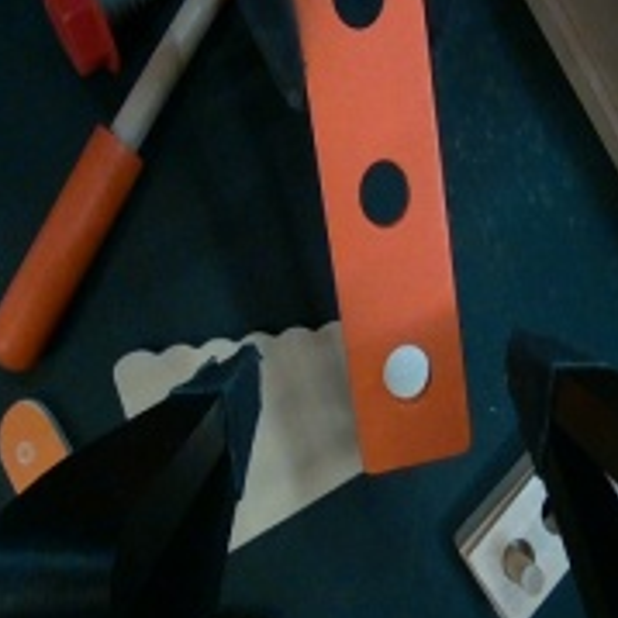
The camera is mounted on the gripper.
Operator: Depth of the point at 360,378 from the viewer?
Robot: 5.8 in
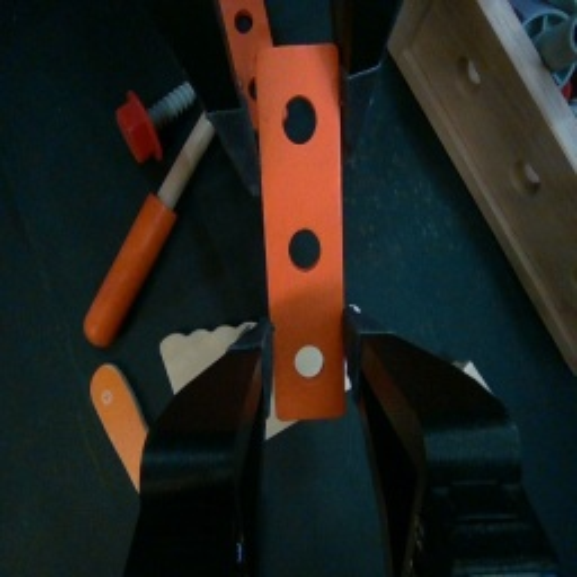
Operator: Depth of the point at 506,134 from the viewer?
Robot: 7.1 in
